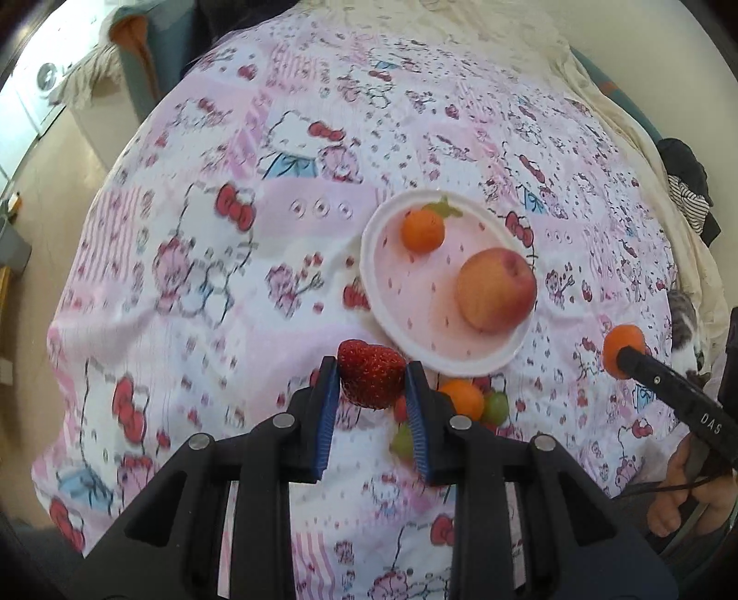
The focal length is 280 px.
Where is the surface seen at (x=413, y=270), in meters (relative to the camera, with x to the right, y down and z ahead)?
(0.043, -0.025, 0.283)

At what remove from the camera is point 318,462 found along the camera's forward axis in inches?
2.60

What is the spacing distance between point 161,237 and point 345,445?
0.796ft

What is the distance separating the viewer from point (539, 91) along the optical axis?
59.2 cm

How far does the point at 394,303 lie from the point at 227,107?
30.4 centimetres

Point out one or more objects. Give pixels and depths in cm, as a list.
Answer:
- white plate [369, 258]: 24.9 cm
- small orange [422, 229]: 26.3 cm
- red strawberry [371, 374]: 11.6 cm
- pink cartoon-print cloth [207, 276]: 22.2 cm
- apple [496, 290]: 22.6 cm

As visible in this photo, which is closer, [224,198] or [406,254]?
[224,198]

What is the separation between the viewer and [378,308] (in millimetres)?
233

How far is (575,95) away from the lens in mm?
644

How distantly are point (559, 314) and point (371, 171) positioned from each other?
0.28m

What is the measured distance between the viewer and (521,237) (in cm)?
31.9

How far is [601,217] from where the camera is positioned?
1.268ft

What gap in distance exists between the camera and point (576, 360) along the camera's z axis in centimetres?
27.4

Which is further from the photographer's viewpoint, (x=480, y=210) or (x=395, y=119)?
(x=395, y=119)

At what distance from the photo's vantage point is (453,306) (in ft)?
0.92

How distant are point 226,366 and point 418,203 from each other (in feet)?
0.79

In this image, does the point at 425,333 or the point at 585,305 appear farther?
the point at 585,305

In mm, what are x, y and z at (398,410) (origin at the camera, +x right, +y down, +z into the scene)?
(23, 92, 216)
